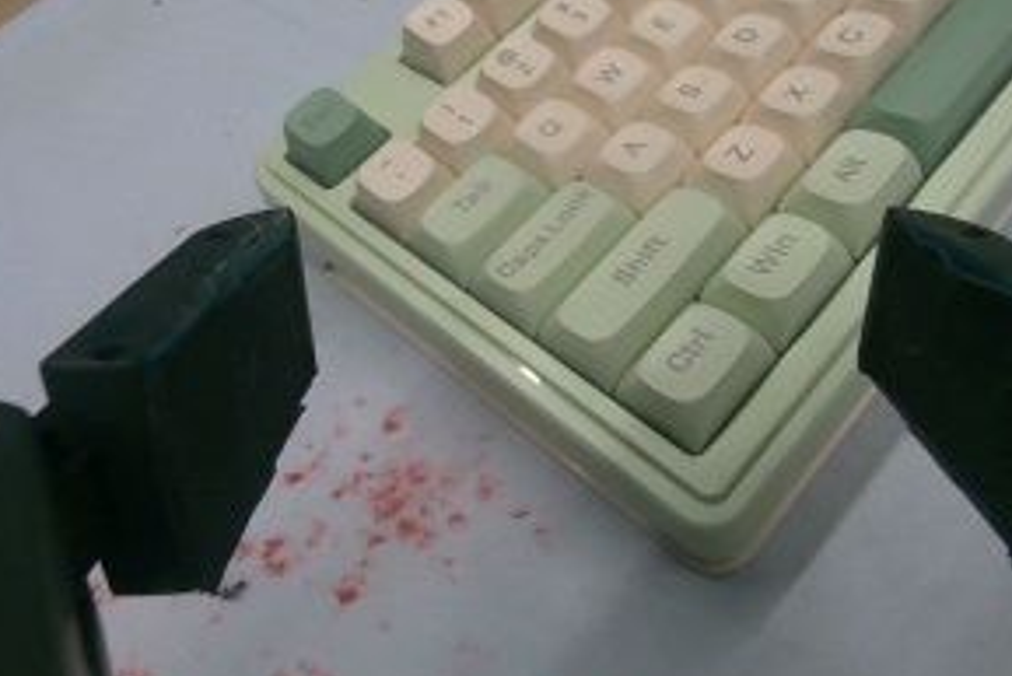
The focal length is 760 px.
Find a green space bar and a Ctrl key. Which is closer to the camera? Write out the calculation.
Green space bar: pixel (954, 71), depth ≈ 14.6 cm
Ctrl key: pixel (702, 366), depth ≈ 12.3 cm
Compare the depths: 12.3 < 14.6
Closer to the camera: Ctrl key
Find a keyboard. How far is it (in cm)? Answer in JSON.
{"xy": [716, 68], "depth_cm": 16.2}
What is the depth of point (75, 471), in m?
0.07
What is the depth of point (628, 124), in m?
0.16
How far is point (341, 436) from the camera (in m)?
0.17
